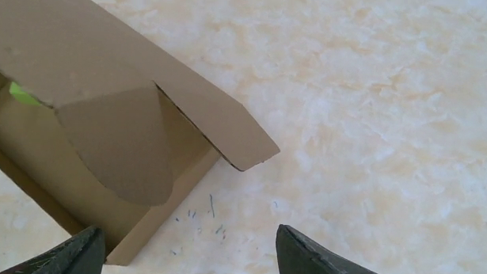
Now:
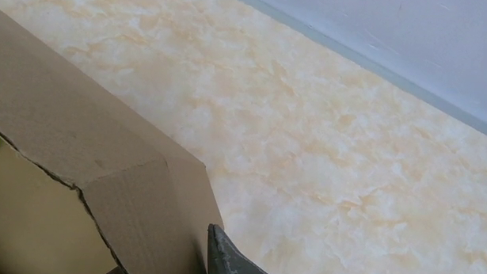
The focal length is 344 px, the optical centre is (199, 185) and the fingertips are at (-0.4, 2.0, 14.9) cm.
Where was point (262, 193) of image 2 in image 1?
[293, 90]
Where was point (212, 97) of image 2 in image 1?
[232, 19]
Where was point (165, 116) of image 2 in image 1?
[194, 42]
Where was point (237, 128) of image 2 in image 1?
[259, 40]
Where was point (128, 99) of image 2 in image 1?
[156, 35]
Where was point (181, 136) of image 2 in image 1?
[210, 57]
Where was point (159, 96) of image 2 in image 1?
[184, 27]
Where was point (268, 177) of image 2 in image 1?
[296, 76]
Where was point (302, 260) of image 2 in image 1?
[343, 141]
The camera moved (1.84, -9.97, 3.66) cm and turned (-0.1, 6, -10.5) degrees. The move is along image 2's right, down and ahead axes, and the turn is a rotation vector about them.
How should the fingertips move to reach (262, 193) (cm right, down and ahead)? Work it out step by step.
In image 1: (293, 90)
Lens distortion: small
Corrected for the turn = (293, 90) rotated by (0.1, -6, 10.5) degrees = (271, 107)
Shift in y = 107 - 193 = -86 px
Pixels from centre = 107 - 185 = -78 px
Depth = (focal length * move down - pixels from centre * move ahead) / shift = (344 * (-9.97) - (-78) * 3.66) / (-86) = (-3429.68 - (-285.48)) / (-86) = -3144.2 / (-86) = 36.6 cm
Right of the camera = (x - centre x) * depth / focal length = (262 - 199) * 36.6 / 344 = 6.7 cm
Down from the camera = (y - centre y) * depth / focal length = (193 - 185) * 36.6 / 344 = 0.9 cm
Offset = (right, down, depth) - fingertips = (6.7, 0.9, 36.6) - (-0.4, 2.0, 14.9) = (7.1, -1.1, 21.7) cm
If I closed now, would that point be between the fingertips? no
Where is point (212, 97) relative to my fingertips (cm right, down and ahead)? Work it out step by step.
In image 1: (232, 19)
Lens distortion: small
Corrected for the turn = (232, 19) rotated by (0.1, -6, 10.5) degrees = (226, 25)
Shift in y = 25 - 97 = -72 px
Pixels from centre = 25 - 185 = -160 px
Depth = (focal length * move down - pixels from centre * move ahead) / shift = (344 * (-9.97) - (-160) * 3.66) / (-72) = (-3429.68 - (-585.6)) / (-72) = -2844.08 / (-72) = 39.5 cm
Right of the camera = (x - centre x) * depth / focal length = (212 - 199) * 39.5 / 344 = 1.5 cm
Down from the camera = (y - centre y) * depth / focal length = (97 - 185) * 39.5 / 344 = -10.1 cm
Offset = (right, down, depth) - fingertips = (1.5, -10.1, 39.5) - (-0.4, 2.0, 14.9) = (1.9, -12.1, 24.6) cm
If I closed now, would that point be between the fingertips? no
